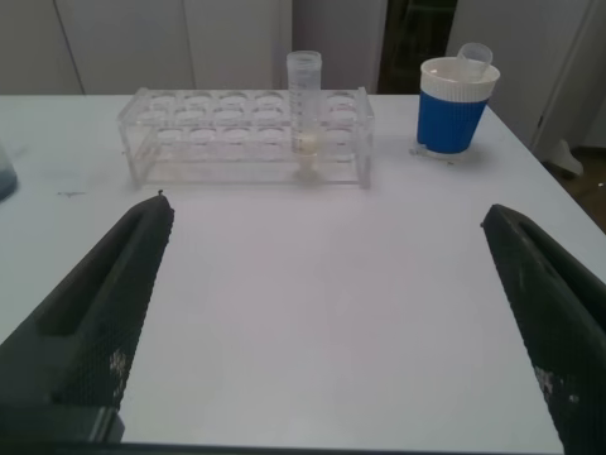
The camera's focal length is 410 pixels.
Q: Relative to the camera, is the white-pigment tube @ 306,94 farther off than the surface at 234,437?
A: yes
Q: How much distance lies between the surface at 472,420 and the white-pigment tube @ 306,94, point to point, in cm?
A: The segment joining the surface at 472,420 and the white-pigment tube @ 306,94 has a length of 28.4 centimeters.
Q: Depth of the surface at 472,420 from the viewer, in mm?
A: The distance from the camera to the surface at 472,420 is 232 millimeters.
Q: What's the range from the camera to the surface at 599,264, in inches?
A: The surface at 599,264 appears at a camera distance of 13.0 inches.
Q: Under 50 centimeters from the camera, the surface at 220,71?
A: no
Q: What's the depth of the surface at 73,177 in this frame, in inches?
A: The surface at 73,177 sits 16.8 inches from the camera.
